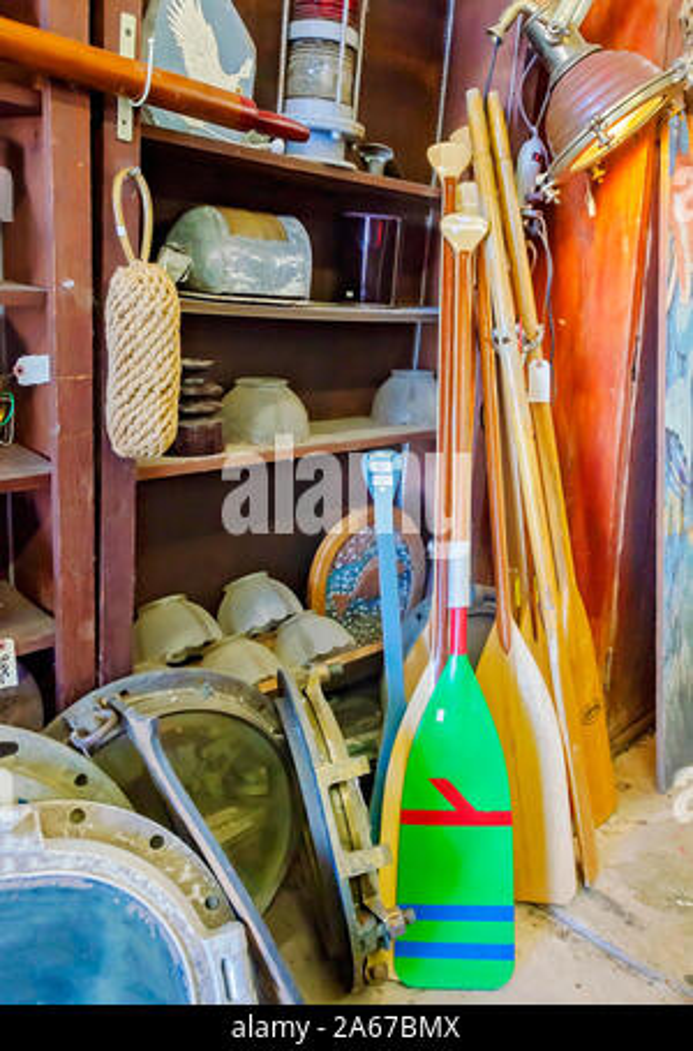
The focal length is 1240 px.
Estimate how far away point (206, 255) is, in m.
2.104
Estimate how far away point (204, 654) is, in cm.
231.5
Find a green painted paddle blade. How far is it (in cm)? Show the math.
Location: (456, 844)
Edges: (456, 657), (456, 987)
Apparent size = 987 - 657 = 330 px
Actual size ~ 57.4 cm
Depth = focal length * actual size / apparent size = 1240 * 57.4 / 330 = 215.7 cm
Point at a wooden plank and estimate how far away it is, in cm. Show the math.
Location: (269, 453)
Edges: (137, 472), (430, 430)
Apparent size = sqrt((430 - 137)**2 + (472 - 430)**2) = 296 px
Actual size ~ 57.4 cm
Depth = focal length * actual size / apparent size = 1240 * 57.4 / 296 = 240.5 cm
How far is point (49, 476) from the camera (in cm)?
192.2
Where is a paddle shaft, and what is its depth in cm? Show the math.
Location: (530, 479)
Edges: (474, 91), (585, 881)
Apparent size = sqrt((585 - 474)**2 + (881 - 91)**2) = 798 px
Actual size ~ 148.8 cm
Depth = focal length * actual size / apparent size = 1240 * 148.8 / 798 = 231.2 cm
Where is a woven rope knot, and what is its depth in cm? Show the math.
Location: (142, 359)
Edges: (142, 262), (142, 456)
Apparent size = 456 - 262 = 194 px
Actual size ~ 29.1 cm
Depth = focal length * actual size / apparent size = 1240 * 29.1 / 194 = 186.0 cm
